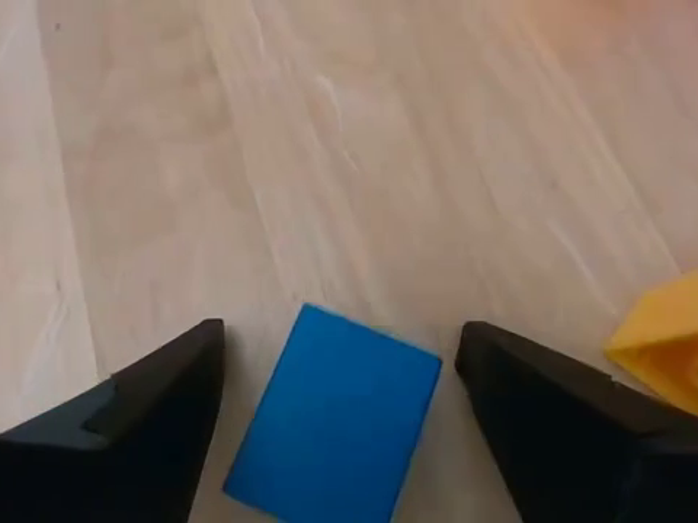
Prompt: Tell me how to nudge the arm so it's aiming right at the yellow block at pixel column 687, row 343. (Unit: cm) Roughly is fine. Write numbers in words.
Response: Right: six centimetres, up: one centimetre

Prompt: Please tell me the depth of the small blue block at pixel column 325, row 452 as seen from the camera. (Unit: cm) Roughly is fine. Write numbers in words.
Response: Nine centimetres

Prompt: Give me the range from the camera to the yellow block at pixel column 687, row 343. (Unit: cm) Roughly is fine. Write numbers in words.
Response: Eight centimetres

